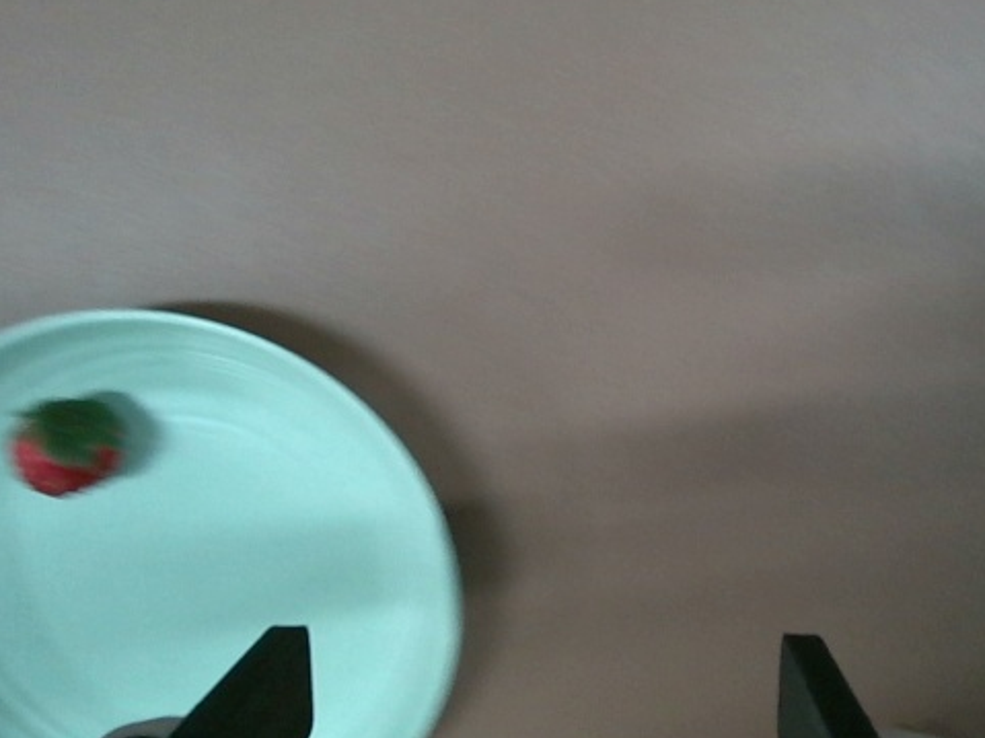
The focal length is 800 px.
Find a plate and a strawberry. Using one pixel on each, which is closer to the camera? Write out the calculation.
Plate: pixel (282, 554), depth ≈ 28.5 cm
Strawberry: pixel (66, 447), depth ≈ 24.9 cm
Compare the depths: 24.9 < 28.5
Answer: strawberry
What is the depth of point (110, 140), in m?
0.260
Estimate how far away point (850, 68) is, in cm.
26.6
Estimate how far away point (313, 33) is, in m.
0.257
